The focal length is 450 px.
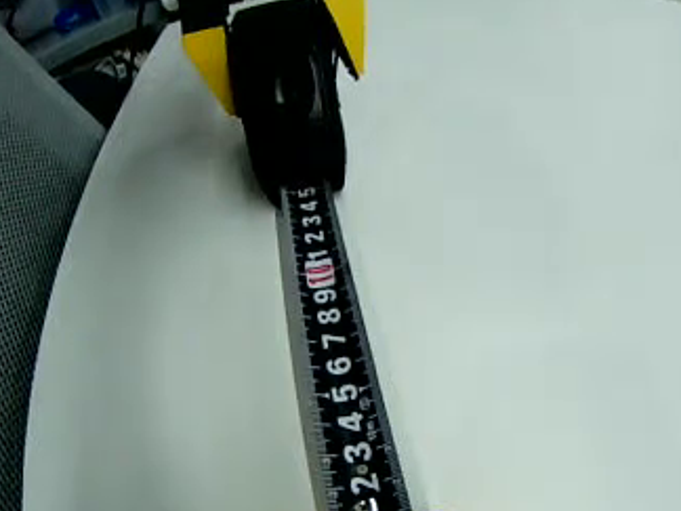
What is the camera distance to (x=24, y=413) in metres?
0.177

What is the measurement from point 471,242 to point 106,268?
0.585 ft

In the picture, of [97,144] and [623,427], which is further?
[97,144]

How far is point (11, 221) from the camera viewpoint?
0.221 meters

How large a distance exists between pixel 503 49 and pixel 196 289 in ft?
0.989

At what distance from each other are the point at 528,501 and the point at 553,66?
31.7cm

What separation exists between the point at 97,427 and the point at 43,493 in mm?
39

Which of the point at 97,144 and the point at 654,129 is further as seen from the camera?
the point at 97,144

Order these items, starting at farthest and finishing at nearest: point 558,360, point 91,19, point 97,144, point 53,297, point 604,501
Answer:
point 91,19 > point 97,144 > point 53,297 > point 558,360 > point 604,501

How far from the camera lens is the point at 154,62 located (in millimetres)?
399

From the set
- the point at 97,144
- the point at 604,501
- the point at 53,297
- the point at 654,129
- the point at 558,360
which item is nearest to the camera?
the point at 604,501

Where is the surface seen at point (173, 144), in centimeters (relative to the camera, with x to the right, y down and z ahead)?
(-11.0, -7.5, 27.4)

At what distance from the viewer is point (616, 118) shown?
250 mm

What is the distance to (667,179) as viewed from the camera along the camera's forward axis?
0.207 meters

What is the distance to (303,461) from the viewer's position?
5.28 inches

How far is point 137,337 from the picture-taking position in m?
0.175

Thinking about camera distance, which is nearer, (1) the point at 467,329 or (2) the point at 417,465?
(2) the point at 417,465

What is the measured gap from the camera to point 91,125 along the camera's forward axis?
1.005 feet

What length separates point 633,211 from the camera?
0.631ft

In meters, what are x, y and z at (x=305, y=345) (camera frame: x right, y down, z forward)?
(-0.012, 0.031, 0.152)

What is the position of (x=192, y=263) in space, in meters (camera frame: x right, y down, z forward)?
(-0.069, 0.003, 0.199)

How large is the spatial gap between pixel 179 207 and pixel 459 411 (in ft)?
0.569

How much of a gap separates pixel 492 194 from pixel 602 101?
0.491ft
